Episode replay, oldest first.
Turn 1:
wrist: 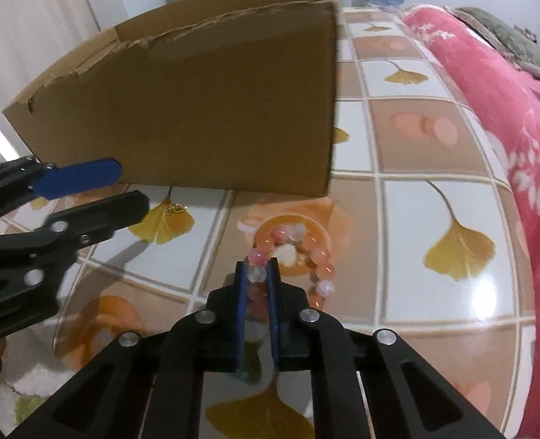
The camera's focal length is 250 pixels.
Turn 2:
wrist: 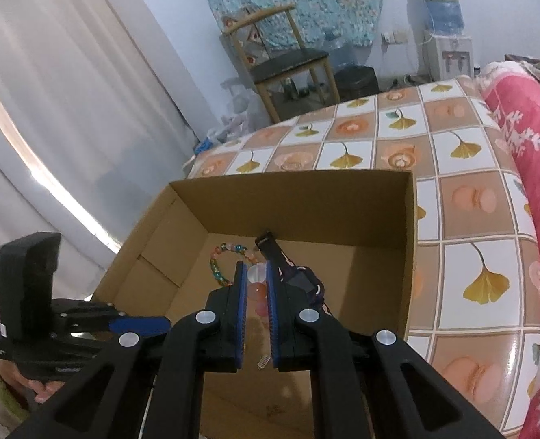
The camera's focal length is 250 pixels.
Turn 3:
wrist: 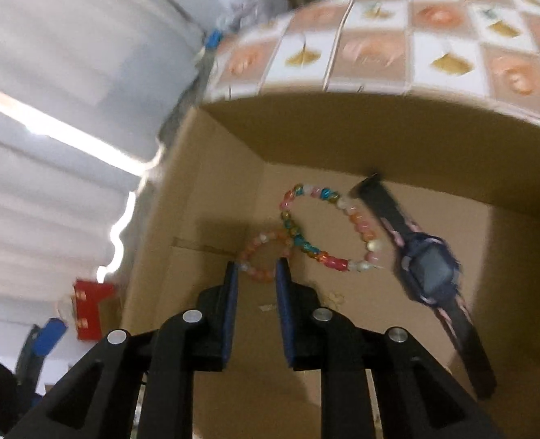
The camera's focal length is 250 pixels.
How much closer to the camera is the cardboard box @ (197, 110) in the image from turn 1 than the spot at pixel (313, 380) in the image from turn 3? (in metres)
0.081 m
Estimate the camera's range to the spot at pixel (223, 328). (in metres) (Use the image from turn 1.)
0.077 m
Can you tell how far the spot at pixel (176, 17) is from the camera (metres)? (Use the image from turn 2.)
1.112 m
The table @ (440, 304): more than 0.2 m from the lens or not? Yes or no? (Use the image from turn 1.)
no
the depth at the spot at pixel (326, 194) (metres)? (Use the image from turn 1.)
0.154 m
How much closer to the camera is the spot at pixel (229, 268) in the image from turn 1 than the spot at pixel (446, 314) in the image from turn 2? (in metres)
0.043 m
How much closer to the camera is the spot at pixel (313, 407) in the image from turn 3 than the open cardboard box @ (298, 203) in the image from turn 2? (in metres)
0.085 m
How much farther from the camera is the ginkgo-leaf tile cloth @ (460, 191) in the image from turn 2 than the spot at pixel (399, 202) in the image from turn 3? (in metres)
0.048 m
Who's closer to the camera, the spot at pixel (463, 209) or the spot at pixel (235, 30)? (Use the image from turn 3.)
the spot at pixel (463, 209)
